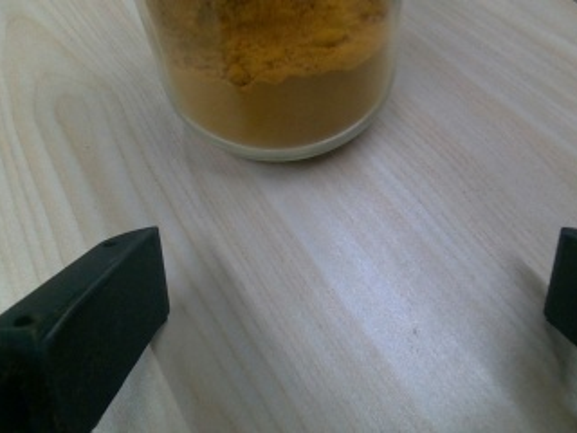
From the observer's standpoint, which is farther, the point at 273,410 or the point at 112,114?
the point at 112,114

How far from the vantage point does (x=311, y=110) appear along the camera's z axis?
5.22 inches

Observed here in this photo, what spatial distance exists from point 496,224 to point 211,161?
110 millimetres

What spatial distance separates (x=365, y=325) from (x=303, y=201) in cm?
5.0

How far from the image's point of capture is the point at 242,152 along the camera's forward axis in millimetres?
147

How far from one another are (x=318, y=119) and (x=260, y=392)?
3.53 inches

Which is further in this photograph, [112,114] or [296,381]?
[112,114]

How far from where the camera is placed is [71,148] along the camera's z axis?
0.541 ft

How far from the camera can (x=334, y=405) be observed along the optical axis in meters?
0.11

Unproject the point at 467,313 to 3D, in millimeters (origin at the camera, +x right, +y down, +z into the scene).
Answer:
(58, 31, 122)

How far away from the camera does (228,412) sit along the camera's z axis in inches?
4.49

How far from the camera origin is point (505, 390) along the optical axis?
11.0 cm

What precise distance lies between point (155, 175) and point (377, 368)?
0.11 metres

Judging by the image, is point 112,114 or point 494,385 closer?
point 494,385

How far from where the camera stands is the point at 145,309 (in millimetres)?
87

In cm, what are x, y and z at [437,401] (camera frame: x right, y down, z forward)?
(4.3, 5.4, 11.1)

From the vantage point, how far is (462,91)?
0.538 feet

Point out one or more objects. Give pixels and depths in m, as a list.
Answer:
- powder jar (273, 73): 0.120 m
